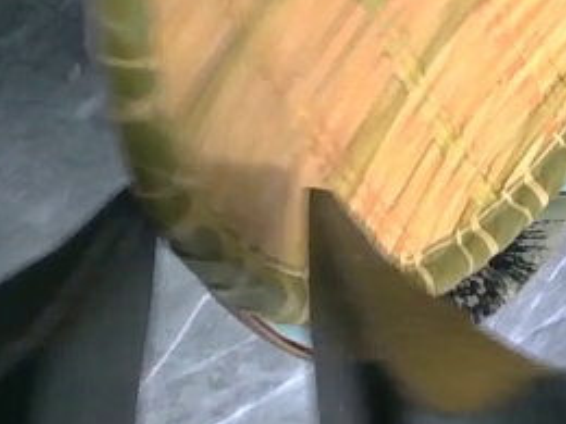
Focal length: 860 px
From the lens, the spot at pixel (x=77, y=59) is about 20 centimeters away.
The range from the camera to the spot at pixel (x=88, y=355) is 9 centimeters.
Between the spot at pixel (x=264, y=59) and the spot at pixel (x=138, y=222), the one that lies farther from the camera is the spot at pixel (x=264, y=59).
